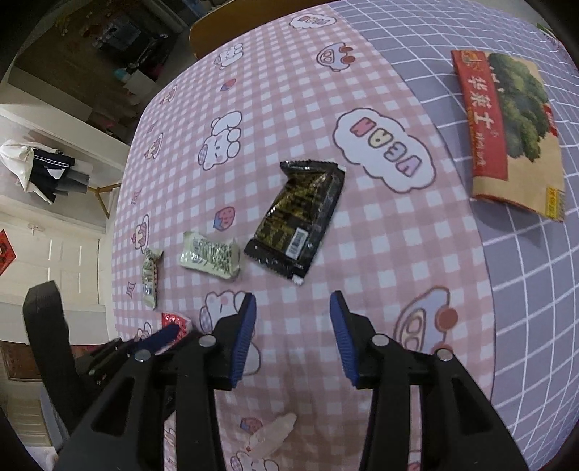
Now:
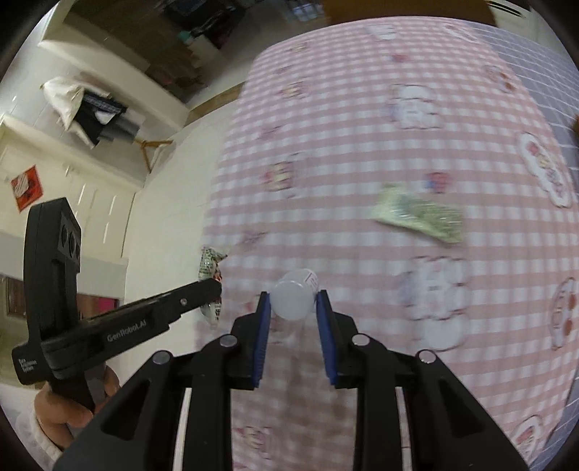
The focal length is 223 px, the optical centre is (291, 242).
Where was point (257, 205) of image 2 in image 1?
[131, 262]
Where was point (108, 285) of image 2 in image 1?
[93, 334]
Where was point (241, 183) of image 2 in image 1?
[123, 244]
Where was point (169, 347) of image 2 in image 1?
hidden
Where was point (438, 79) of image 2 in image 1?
[256, 93]
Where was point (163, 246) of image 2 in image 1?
hidden
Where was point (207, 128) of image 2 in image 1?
hidden
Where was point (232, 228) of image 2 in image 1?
[122, 280]
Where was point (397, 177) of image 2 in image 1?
[196, 222]
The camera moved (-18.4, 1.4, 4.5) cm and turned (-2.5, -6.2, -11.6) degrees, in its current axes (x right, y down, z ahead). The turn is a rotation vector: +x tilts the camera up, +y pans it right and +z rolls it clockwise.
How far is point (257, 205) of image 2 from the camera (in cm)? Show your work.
In image 1: (131, 262)
Lens distortion: too large to triangulate
Depth by eye ≈ 26.9 cm
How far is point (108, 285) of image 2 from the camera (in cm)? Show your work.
In image 1: (93, 334)
Lens distortion: too large to triangulate
Depth by eye ≈ 158.8 cm
